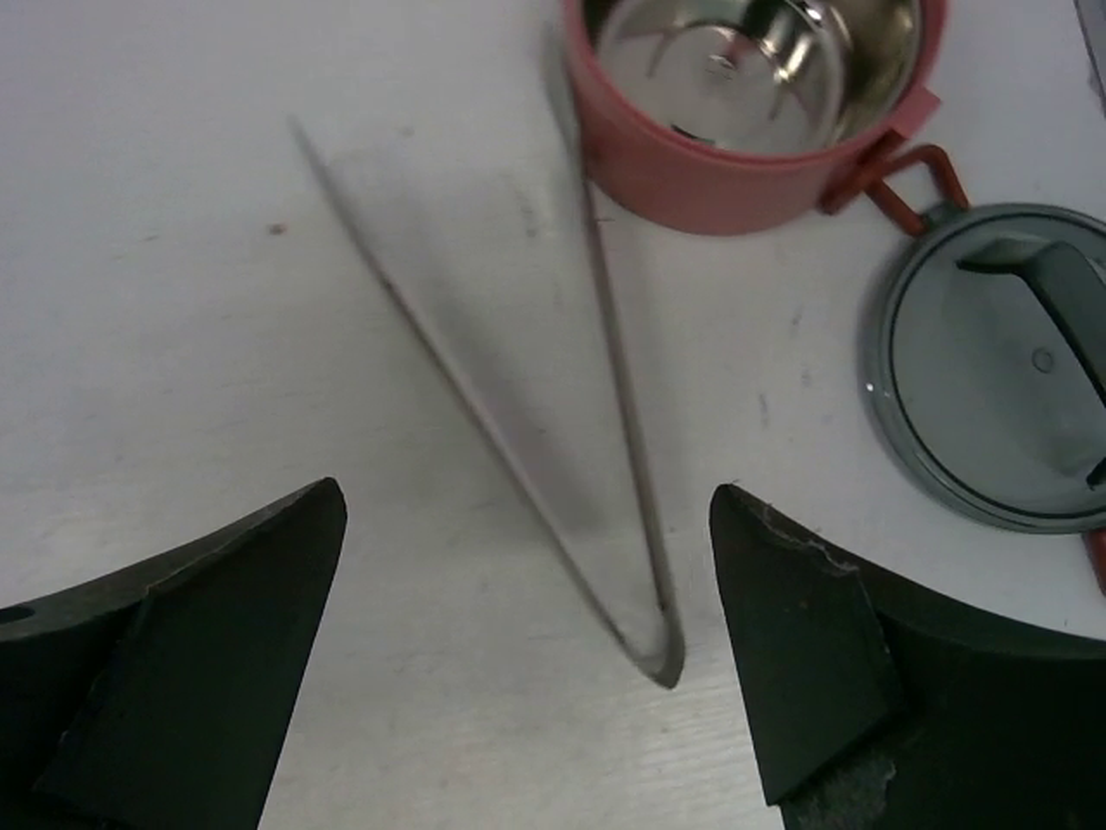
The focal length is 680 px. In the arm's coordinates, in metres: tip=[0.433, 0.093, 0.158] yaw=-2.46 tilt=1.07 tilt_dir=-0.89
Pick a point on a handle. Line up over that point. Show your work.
Handle: at (1068, 298)
Where the gripper would land: (539, 522)
Error right in the picture ~ 0.203 m
Error up in the picture ~ 0.083 m
Picture right, in the arm's axes = (cos(yaw), sin(yaw)) = (cos(-2.46), sin(-2.46)) = (-0.777, -0.630)
Picture up, in the arm's axes = (-sin(yaw), cos(yaw)) = (0.630, -0.777)
Move = error right * picture right + error up * picture up = 0.203 * (-0.777, -0.630) + 0.083 * (0.630, -0.777) = (-0.105, -0.192) m
Goal = tip + move = (0.433, 0.093) + (-0.105, -0.192) = (0.328, -0.099) m
Distance to move = sqrt((-0.105)**2 + (-0.192)**2) = 0.219 m
Lined up before the move (within 0.02 m)? 0.219 >= 0.02, so no
